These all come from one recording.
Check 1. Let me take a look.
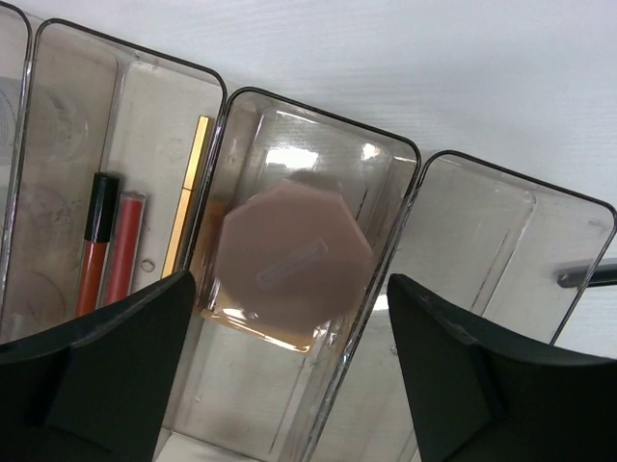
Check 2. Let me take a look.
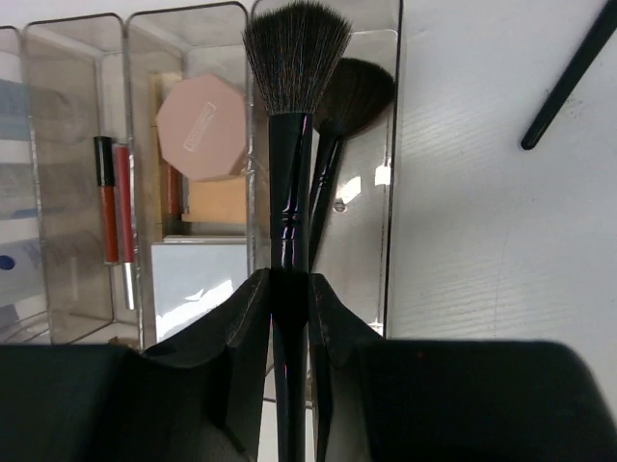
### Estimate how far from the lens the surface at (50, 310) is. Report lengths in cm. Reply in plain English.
Approximately 27.2 cm.

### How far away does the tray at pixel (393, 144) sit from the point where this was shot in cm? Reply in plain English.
Maybe 24.1 cm.

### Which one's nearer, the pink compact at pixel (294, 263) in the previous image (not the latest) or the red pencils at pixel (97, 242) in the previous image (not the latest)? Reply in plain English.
The nearer one is the pink compact.

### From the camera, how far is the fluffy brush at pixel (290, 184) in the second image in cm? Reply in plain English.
It's 12.9 cm away.

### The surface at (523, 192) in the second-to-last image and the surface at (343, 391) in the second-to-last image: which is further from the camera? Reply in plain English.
It would be the surface at (343, 391) in the second-to-last image.

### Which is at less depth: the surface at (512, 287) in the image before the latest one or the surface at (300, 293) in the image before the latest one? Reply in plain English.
It looks like the surface at (300, 293) in the image before the latest one is nearer.

